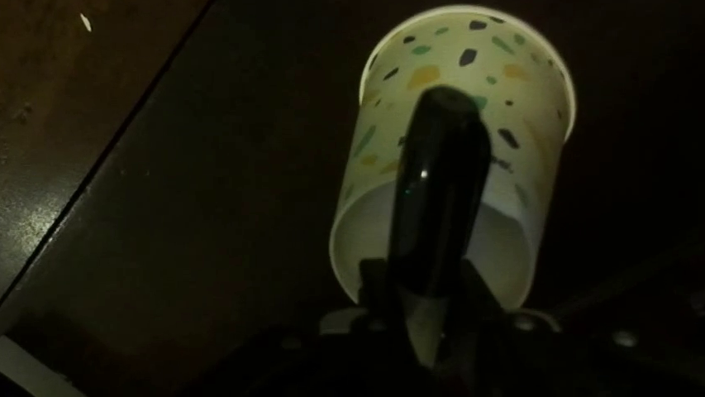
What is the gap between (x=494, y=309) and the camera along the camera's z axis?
5.43 inches

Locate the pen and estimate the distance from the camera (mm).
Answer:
(440, 181), 142 mm

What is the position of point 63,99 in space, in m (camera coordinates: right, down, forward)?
(-0.161, -0.055, 0.332)

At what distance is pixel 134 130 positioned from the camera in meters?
0.33

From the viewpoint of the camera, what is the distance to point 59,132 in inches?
13.58

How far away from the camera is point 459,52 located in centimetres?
23.0

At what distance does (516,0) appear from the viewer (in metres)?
0.24

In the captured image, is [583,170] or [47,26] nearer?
[583,170]

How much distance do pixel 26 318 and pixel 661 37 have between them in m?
0.45

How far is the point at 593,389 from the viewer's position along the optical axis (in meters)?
0.10

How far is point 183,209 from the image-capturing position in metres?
0.35

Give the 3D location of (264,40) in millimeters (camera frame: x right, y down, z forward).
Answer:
(-40, -72, 279)

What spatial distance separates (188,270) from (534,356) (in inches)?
11.67

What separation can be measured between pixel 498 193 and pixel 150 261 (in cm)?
26.1

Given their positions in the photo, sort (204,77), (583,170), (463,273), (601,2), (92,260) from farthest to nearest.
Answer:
(92,260), (204,77), (583,170), (601,2), (463,273)

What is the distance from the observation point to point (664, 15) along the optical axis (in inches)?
9.22

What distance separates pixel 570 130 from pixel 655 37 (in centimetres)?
4.4

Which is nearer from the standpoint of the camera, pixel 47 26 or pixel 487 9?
pixel 487 9
